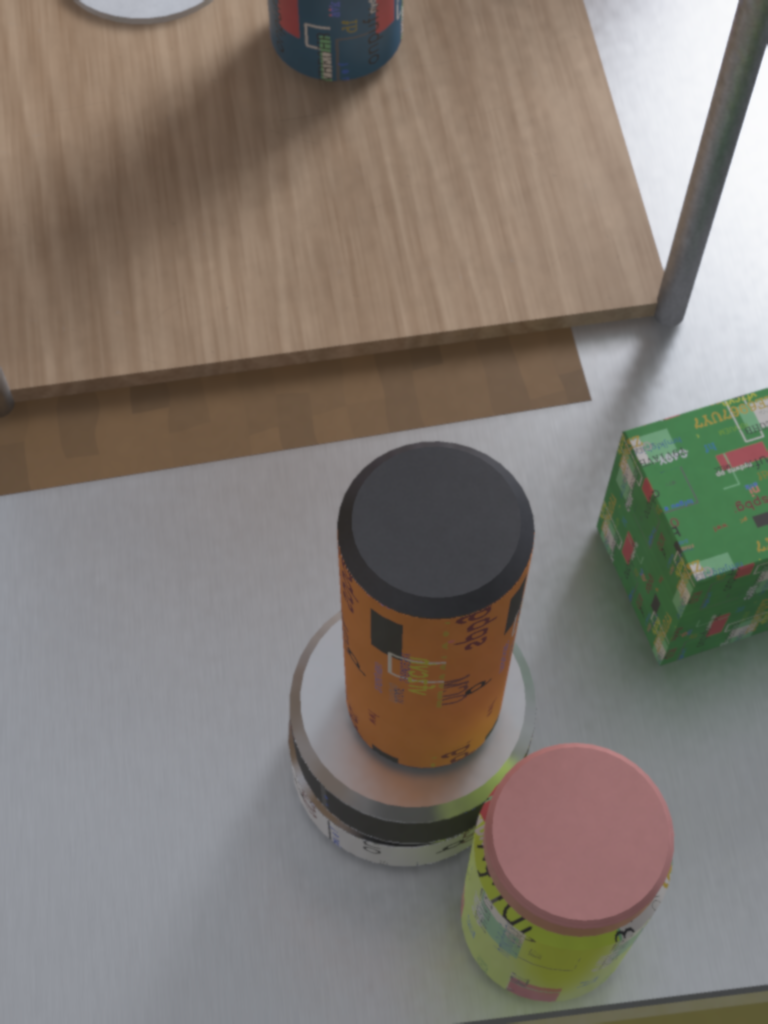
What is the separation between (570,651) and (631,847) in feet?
0.52

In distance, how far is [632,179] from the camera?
71.1 cm

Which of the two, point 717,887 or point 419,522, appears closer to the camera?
point 419,522

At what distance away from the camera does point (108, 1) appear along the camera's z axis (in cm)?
75.5

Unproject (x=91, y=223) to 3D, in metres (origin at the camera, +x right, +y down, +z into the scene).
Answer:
(-0.131, -0.129, 0.699)

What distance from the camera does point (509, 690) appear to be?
53.5 centimetres

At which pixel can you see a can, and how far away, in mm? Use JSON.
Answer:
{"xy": [431, 598], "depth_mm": 404}

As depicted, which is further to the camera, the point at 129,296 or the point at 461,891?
the point at 129,296

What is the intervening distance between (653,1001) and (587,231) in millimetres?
332

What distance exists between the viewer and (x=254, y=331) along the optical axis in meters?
0.67

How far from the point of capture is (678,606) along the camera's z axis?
569 millimetres

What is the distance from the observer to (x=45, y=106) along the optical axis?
730 mm

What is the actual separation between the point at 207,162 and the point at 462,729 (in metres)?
0.34

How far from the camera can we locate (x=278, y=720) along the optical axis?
604 millimetres

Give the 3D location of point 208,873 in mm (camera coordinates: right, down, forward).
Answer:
(-65, 133, 576)

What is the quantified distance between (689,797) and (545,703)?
0.07 meters

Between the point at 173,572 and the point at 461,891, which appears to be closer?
the point at 461,891

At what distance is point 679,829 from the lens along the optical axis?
0.58m
